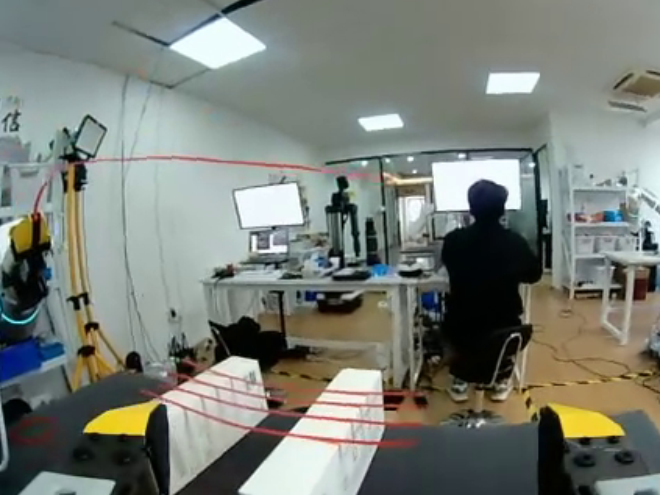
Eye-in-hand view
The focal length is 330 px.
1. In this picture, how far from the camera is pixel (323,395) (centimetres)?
That's 39.6 cm.
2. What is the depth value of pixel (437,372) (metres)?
That's 2.167 m.
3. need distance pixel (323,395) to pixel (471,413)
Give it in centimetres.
roughly 156.8 cm
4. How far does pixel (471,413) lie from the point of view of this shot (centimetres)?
Close to 153.9 cm.
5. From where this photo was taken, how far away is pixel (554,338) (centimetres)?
Roughly 235.9 cm.
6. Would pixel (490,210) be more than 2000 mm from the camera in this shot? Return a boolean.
False
